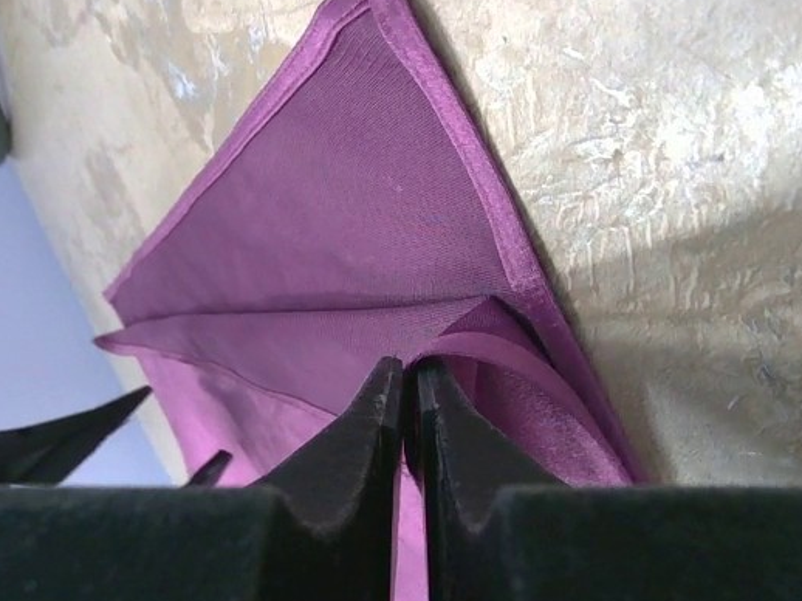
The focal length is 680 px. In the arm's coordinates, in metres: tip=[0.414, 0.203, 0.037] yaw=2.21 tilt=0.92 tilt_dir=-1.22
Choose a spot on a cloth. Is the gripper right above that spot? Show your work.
Cloth: pixel (338, 254)
Spot straight below the gripper: (481, 330)
Error right in the image ≈ -0.058 m
Error up in the image ≈ -0.008 m, after correcting for the viewing angle (in raw pixels, the point is above the landing spot)
Image right, in the arm's axes = (cos(yaw), sin(yaw)) = (cos(2.21), sin(2.21)) = (-0.597, 0.803)
Image up, in the arm's axes = (-sin(yaw), cos(yaw)) = (-0.803, -0.597)
Move = error right × image right + error up × image up = -0.058 × (-0.597, 0.803) + (-0.008) × (-0.803, -0.597) = (0.041, -0.042) m
New position = tip + move = (0.414, 0.203) + (0.041, -0.042) = (0.455, 0.161) m
Distance to move = √(0.041² + (-0.042)²) = 0.059 m
Lined up (within 0.02 m)? 0.059 ≥ 0.02, so no
